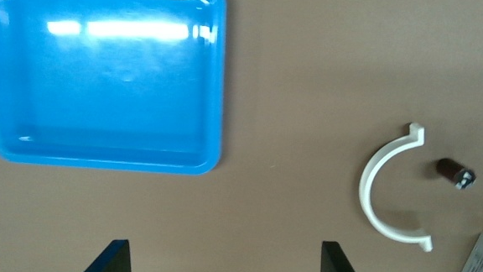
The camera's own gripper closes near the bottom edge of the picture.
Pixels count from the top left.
Prompt: How far in the gripper's pointing direction does the white curved clip @ (413, 140) lie beyond the fingertips? In metres, please. Answer in JSON.
Response: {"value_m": 0.290}

Prompt: Before approaching the white curved clip @ (413, 140), how far must I move horizontally and vertically to be lined up? In metres, please. Answer in JSON. Use signs: + is right and up.
Response: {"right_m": 0.244, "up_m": 0.031}

